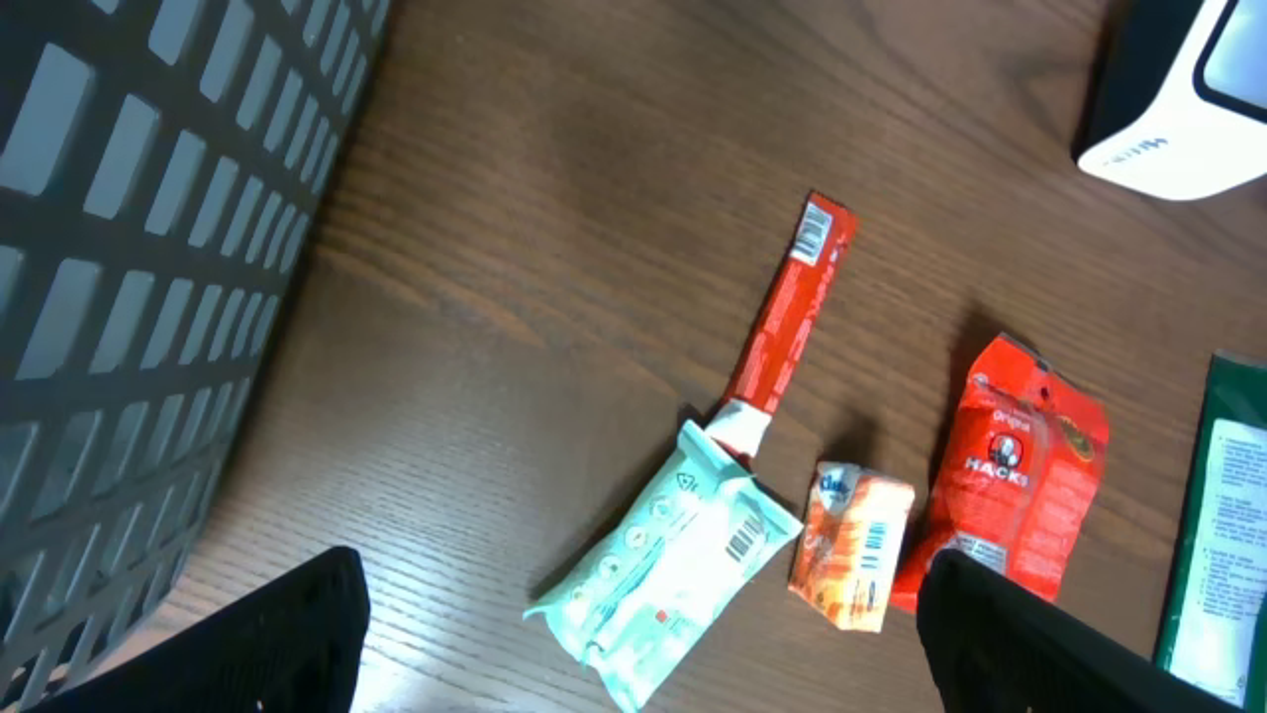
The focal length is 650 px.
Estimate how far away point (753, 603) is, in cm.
35.4
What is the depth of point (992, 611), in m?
0.076
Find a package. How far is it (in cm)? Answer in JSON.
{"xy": [1022, 464], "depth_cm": 33.2}
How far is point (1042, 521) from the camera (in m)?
0.344
